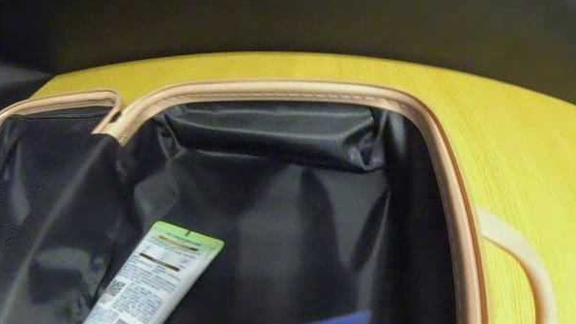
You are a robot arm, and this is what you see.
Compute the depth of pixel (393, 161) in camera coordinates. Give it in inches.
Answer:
approx. 9.0 in
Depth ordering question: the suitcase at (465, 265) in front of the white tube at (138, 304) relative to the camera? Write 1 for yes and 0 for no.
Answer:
1
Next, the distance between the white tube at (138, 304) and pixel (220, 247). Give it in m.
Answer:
approx. 0.070 m
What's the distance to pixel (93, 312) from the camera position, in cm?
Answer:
approx. 12.9 cm
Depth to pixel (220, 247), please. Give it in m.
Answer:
approx. 0.194 m
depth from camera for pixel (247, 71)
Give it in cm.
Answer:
approx. 38.9 cm
